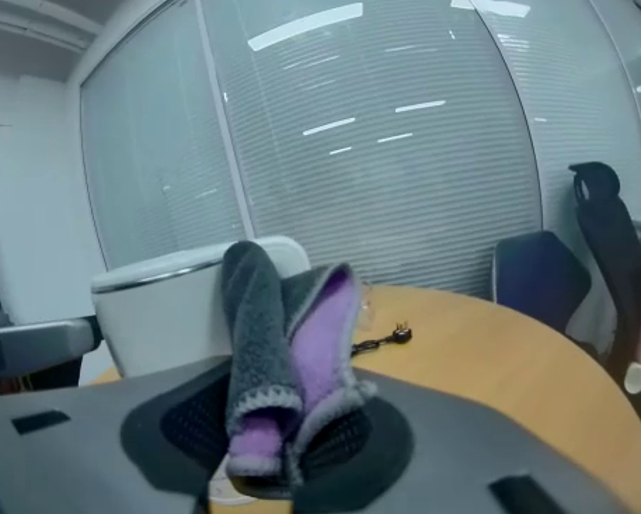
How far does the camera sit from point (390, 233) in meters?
0.703

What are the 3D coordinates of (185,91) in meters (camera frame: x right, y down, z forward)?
(-0.537, -0.712, 0.636)

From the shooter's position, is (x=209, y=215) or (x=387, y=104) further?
(x=209, y=215)

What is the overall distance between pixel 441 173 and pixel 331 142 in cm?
36.7

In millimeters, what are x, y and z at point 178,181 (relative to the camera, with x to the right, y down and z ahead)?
(-590, -324, 737)

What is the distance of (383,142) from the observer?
636 millimetres

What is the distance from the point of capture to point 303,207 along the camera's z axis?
2.345ft

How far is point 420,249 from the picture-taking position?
2.306 ft

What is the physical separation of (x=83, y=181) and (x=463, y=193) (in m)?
1.975

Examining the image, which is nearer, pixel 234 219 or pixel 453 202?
pixel 453 202

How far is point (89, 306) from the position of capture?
84.6 cm

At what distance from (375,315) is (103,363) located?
1.710 m

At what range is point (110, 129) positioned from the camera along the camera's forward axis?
69.8 centimetres

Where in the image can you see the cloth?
(286, 347)

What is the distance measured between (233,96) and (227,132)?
15.5cm

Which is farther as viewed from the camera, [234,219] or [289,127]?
[234,219]

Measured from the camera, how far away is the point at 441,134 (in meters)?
0.607

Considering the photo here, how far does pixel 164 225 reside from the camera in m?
0.793
